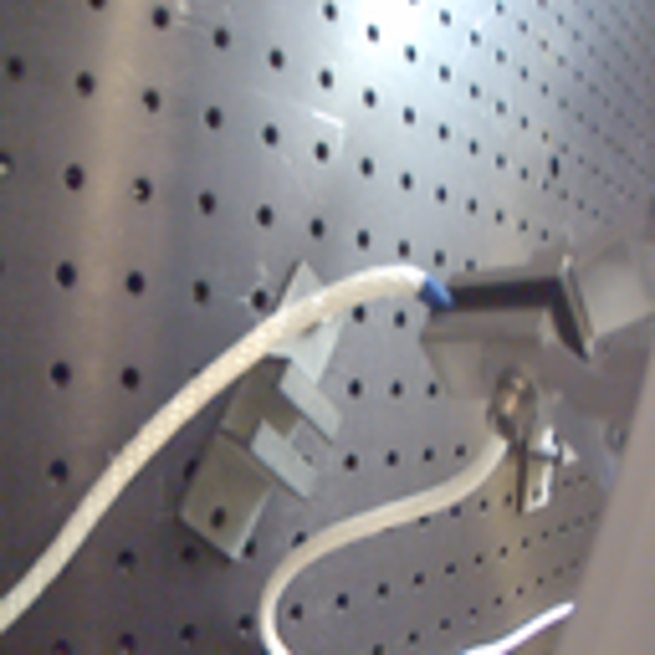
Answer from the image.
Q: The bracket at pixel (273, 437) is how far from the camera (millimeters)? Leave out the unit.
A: 177
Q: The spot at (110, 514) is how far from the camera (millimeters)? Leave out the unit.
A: 170
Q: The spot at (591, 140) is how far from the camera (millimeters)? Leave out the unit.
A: 365
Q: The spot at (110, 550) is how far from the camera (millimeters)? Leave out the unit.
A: 170
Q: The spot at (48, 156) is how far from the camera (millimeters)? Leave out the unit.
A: 155
